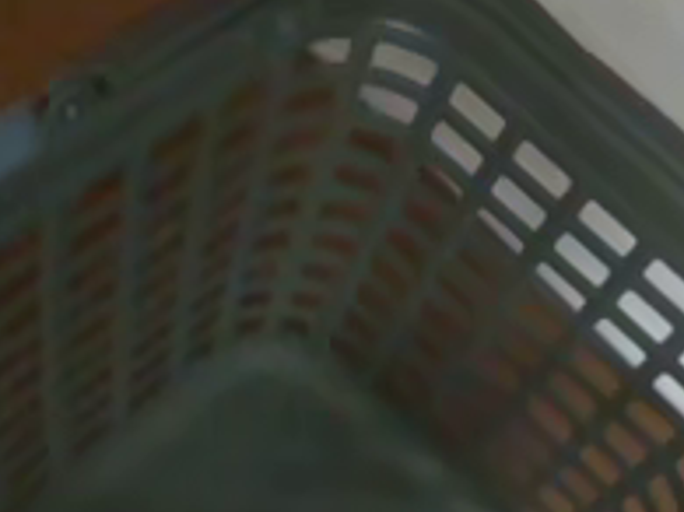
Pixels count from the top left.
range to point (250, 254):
544 millimeters.
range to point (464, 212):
493 millimeters.
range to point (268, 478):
583 millimeters.
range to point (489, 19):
438 millimeters.
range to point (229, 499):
573 millimeters.
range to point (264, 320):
599 millimeters.
